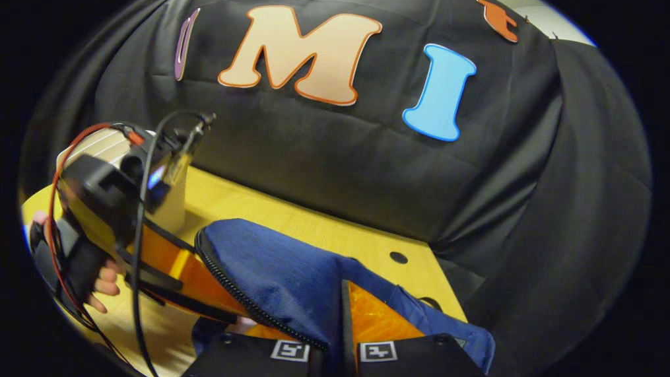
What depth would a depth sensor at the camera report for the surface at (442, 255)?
59.9 centimeters
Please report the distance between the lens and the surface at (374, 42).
37.8 centimeters
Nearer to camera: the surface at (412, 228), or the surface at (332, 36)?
the surface at (332, 36)
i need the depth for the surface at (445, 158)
47.9 centimeters
